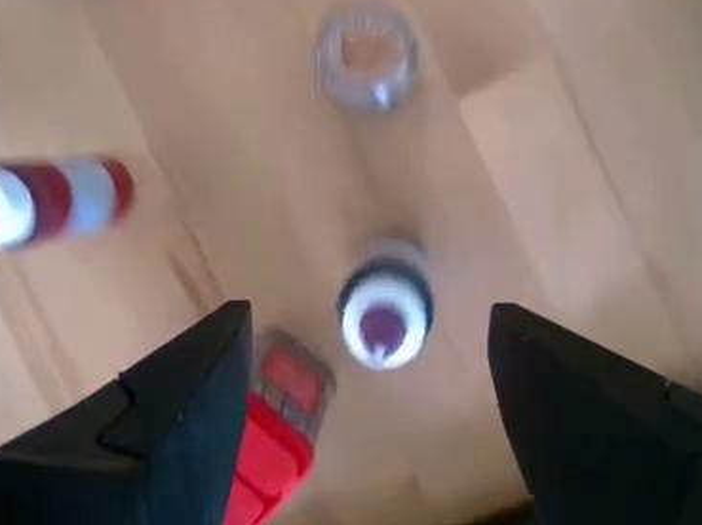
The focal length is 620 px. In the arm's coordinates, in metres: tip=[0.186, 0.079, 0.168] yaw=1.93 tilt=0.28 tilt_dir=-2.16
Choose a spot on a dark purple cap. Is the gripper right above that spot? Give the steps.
Dark purple cap: at (383, 312)
Where the gripper would land: (406, 212)
Gap right in the picture: about -0.005 m
Gap up in the picture: about -0.021 m
Picture right, in the arm's axes = (cos(yaw), sin(yaw)) = (cos(1.93), sin(1.93)) = (-0.352, 0.936)
Picture up, in the arm's axes = (-sin(yaw), cos(yaw)) = (-0.936, -0.352)
Move = gap right * picture right + gap up * picture up = -0.005 * (-0.352, 0.936) + (-0.021) * (-0.936, -0.352) = (0.021, 0.003) m
Target = tip + move = (0.186, 0.079) + (0.021, 0.003) = (0.207, 0.082) m
Length of the move = sqrt(0.021^2 + 0.003^2) = 0.021 m
Lined up (within 0.02 m)? 0.021 >= 0.02, so no
